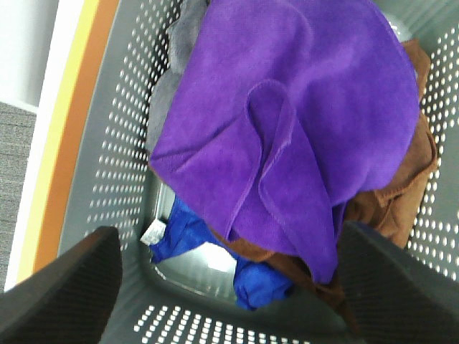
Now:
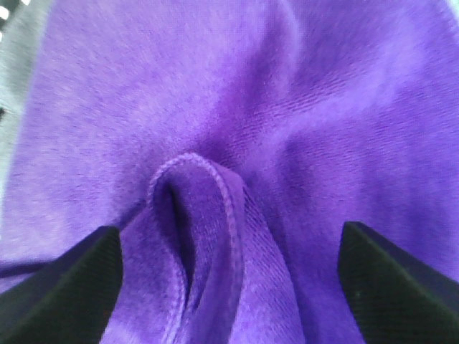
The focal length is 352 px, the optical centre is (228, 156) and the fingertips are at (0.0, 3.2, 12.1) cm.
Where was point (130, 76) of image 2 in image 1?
[235, 48]
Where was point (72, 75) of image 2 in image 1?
[211, 46]
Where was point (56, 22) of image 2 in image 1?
[206, 23]
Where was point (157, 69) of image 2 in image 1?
[247, 45]
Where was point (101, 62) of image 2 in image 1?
[223, 41]
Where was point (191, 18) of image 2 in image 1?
[262, 22]
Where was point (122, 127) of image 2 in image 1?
[230, 73]
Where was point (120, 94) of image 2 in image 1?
[230, 58]
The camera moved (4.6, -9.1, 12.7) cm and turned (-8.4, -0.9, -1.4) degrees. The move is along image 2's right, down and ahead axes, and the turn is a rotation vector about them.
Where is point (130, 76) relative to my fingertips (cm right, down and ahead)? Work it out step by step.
Same point in image 1: (235, 48)
Lens distortion: small
With the camera's turn undone = (235, 48) rotated by (8.4, 0.9, 1.4) degrees = (245, -11)
Parallax in x = 245 − 130 = 115 px
Pixels from centre = 245 − 228 = 17 px
Depth = (focal length × move right − pixels from centre × move ahead) ÷ parallax = (352 × 4.6 − 17 × 12.7) ÷ 115 = (1619.2 − 215.9) ÷ 115 = 1403.3 ÷ 115 = 12.2 cm
Right of the camera = (x − centre x) × depth ÷ focal length = (130 − 228) × 12.2 ÷ 352 = -3.4 cm
Down from the camera = (y − centre y) × depth ÷ focal length = (76 − 156) × 12.2 ÷ 352 = -2.8 cm
Offset = (right, down, depth) − fingertips = (-3.4, -2.8, 12.2) − (0.0, 3.2, 12.1) = (-3.4, -6.0, 0.1) cm
Between the fingers? no
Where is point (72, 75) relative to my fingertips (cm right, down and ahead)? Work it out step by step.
Same point in image 1: (211, 46)
Lens distortion: small
With the camera's turn undone = (211, 46) rotated by (8.4, 0.9, 1.4) degrees = (219, -14)
Parallax in x = 219 − 72 = 147 px
Pixels from centre = 219 − 228 = -9 px
Depth = (focal length × move right − pixels from centre × move ahead) ÷ parallax = (352 × 4.6 − (-9) × 12.7) ÷ 147 = (1619.2 − (-114.3)) ÷ 147 = 1733.5 ÷ 147 = 11.8 cm
Right of the camera = (x − centre x) × depth ÷ focal length = (72 − 228) × 11.8 ÷ 352 = -5.2 cm
Down from the camera = (y − centre y) × depth ÷ focal length = (75 − 156) × 11.8 ÷ 352 = -2.7 cm
Offset = (right, down, depth) − fingertips = (-5.2, -2.7, 11.8) − (0.0, 3.2, 12.1) = (-5.2, -5.9, -0.3) cm
Between the fingers? no
